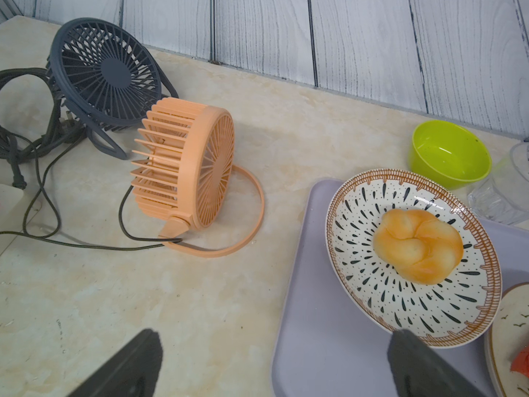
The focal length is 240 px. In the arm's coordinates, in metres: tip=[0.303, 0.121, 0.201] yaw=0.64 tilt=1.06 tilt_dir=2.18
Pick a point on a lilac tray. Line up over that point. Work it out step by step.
Lilac tray: at (329, 359)
Spot straight below the gripper: (266, 357)
Error right in the picture ≈ 0.065 m
Error up in the picture ≈ -0.002 m
Picture right, in the arm's axes = (cos(yaw), sin(yaw)) = (cos(0.64), sin(0.64)) = (0.802, 0.597)
Picture up, in the arm's axes = (-sin(yaw), cos(yaw)) = (-0.597, 0.802)
Move = error right × picture right + error up × picture up = 0.065 × (0.802, 0.597) + (-0.002) × (-0.597, 0.802) = (0.053, 0.037) m
Goal = tip + move = (0.303, 0.121) + (0.053, 0.037) = (0.356, 0.158) m
Length of the move = √(0.053² + 0.037²) = 0.065 m
Lined up before the move (within 0.02 m)? 0.065 ≥ 0.02, so no
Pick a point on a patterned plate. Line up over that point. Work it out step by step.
Patterned plate: at (448, 312)
Spot straight below the gripper: (266, 357)
Error right in the picture ≈ 0.196 m
Error up in the picture ≈ 0.040 m
Picture right, in the arm's axes = (cos(yaw), sin(yaw)) = (cos(0.64), sin(0.64)) = (0.802, 0.597)
Picture up, in the arm's axes = (-sin(yaw), cos(yaw)) = (-0.597, 0.802)
Move = error right × picture right + error up × picture up = 0.196 × (0.802, 0.597) + 0.040 × (-0.597, 0.802) = (0.133, 0.149) m
Goal = tip + move = (0.303, 0.121) + (0.133, 0.149) = (0.436, 0.270) m
Length of the move = √(0.133² + 0.149²) = 0.200 m
Lined up before the move (within 0.02 m)? 0.200 ≥ 0.02, so no
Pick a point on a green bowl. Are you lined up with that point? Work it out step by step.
Green bowl: at (448, 156)
Spot straight below the gripper: (266, 357)
Error right in the picture ≈ 0.287 m
Error up in the picture ≈ 0.263 m
Picture right, in the arm's axes = (cos(yaw), sin(yaw)) = (cos(0.64), sin(0.64)) = (0.802, 0.597)
Picture up, in the arm's axes = (-sin(yaw), cos(yaw)) = (-0.597, 0.802)
Move = error right × picture right + error up × picture up = 0.287 × (0.802, 0.597) + 0.263 × (-0.597, 0.802) = (0.073, 0.382) m
Goal = tip + move = (0.303, 0.121) + (0.073, 0.382) = (0.376, 0.503) m
Length of the move = √(0.073² + 0.382²) = 0.389 m
Lined up (within 0.02 m)? 0.389 ≥ 0.02, so no
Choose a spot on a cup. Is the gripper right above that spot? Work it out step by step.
Cup: at (502, 201)
Spot straight below the gripper: (266, 357)
Error right in the picture ≈ 0.297 m
Error up in the picture ≈ 0.161 m
Picture right, in the arm's axes = (cos(yaw), sin(yaw)) = (cos(0.64), sin(0.64)) = (0.802, 0.597)
Picture up, in the arm's axes = (-sin(yaw), cos(yaw)) = (-0.597, 0.802)
Move = error right × picture right + error up × picture up = 0.297 × (0.802, 0.597) + 0.161 × (-0.597, 0.802) = (0.142, 0.306) m
Goal = tip + move = (0.303, 0.121) + (0.142, 0.306) = (0.445, 0.427) m
Length of the move = √(0.142² + 0.306²) = 0.337 m
Lined up (within 0.02 m)? 0.337 ≥ 0.02, so no
